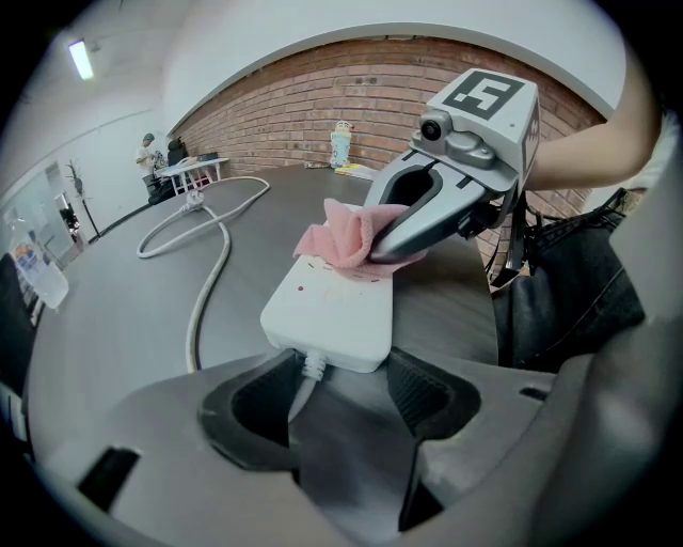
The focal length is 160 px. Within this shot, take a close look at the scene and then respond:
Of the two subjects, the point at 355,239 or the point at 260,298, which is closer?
the point at 355,239

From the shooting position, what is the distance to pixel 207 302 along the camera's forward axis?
0.407 feet

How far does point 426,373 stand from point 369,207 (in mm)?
100

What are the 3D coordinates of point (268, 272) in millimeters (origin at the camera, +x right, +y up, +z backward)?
(-80, -2, -162)

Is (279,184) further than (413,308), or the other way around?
(279,184)

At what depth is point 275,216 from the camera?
0.263m

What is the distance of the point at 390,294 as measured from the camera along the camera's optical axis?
119 millimetres

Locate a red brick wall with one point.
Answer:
(319, 107)

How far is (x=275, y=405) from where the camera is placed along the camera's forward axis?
0.063m

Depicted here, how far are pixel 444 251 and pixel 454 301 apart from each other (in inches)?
4.33

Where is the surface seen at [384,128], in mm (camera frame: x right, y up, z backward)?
(191, 659, -593)

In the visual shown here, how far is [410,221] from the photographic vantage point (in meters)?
0.112

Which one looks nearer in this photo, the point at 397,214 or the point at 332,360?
the point at 332,360

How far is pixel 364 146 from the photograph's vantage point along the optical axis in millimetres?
689

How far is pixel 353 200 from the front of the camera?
0.362 meters

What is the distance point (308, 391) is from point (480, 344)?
0.158 meters

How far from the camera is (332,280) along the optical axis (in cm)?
12.2

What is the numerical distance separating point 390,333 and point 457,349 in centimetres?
7.9
